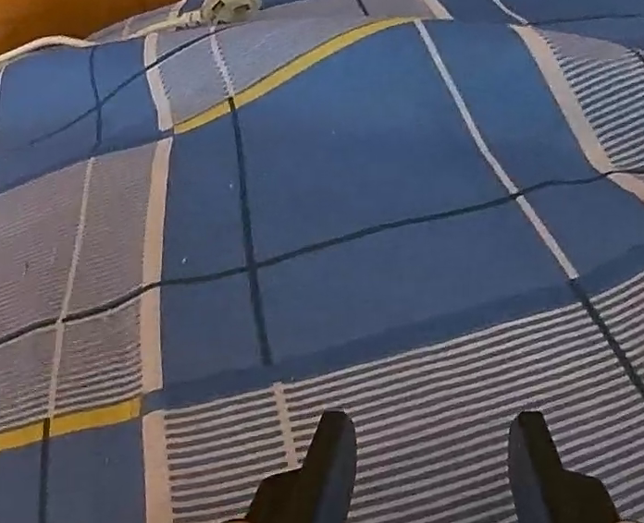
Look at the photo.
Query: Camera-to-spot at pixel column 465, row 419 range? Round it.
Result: 6 in.
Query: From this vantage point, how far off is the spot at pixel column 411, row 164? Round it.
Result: 9 in.
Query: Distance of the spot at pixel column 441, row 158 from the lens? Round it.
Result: 9 in.
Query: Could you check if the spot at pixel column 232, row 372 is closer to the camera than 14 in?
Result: Yes.
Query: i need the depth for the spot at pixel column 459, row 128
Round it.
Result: 9 in.
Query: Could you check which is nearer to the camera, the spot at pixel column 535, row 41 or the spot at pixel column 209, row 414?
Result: The spot at pixel column 209, row 414.
